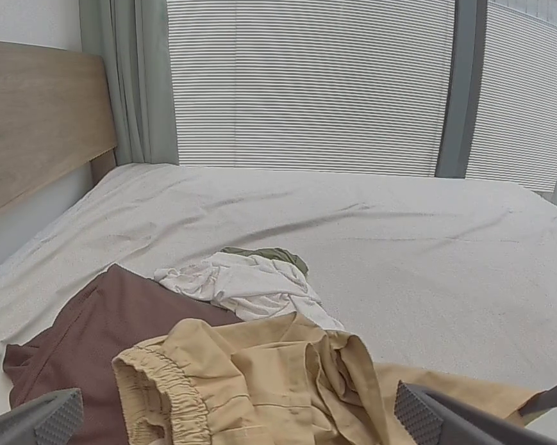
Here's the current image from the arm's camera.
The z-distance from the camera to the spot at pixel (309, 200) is 104.4 cm.
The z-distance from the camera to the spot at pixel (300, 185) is 119.5 cm.
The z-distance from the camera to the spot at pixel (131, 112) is 123.3 cm.
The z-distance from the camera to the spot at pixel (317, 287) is 61.9 cm.
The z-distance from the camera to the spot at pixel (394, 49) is 141.6 cm.
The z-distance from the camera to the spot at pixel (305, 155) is 154.1 cm.
